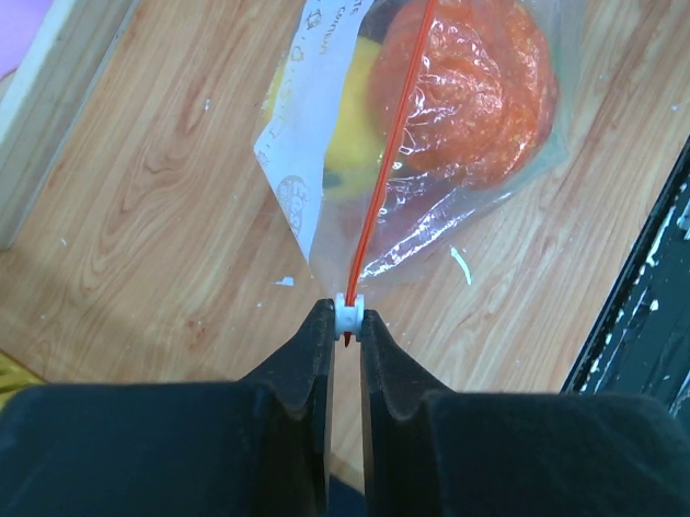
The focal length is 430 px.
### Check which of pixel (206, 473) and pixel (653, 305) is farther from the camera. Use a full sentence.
Of pixel (206, 473) and pixel (653, 305), the one with the larger depth is pixel (653, 305).

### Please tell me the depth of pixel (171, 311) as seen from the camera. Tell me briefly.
In camera coordinates, pixel (171, 311) has a depth of 34.6 centimeters.

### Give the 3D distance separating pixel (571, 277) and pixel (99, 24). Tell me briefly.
As the crow flies, pixel (571, 277) to pixel (99, 24) is 41.6 centimeters.

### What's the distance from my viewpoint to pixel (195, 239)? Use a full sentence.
The distance from the camera to pixel (195, 239) comes out to 34.7 centimeters.

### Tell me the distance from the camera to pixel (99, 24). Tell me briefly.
Pixel (99, 24) sits 33.5 centimeters from the camera.

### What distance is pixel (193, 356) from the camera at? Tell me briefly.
Measured from the camera, pixel (193, 356) is 34.3 centimeters away.

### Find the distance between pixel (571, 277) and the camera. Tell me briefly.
Judging by eye, pixel (571, 277) is 32.2 centimeters from the camera.

